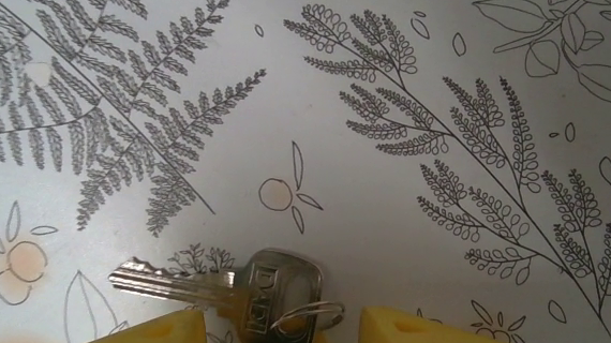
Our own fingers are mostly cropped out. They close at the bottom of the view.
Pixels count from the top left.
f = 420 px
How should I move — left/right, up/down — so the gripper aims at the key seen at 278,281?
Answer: left by 0.001 m; up by 0.002 m
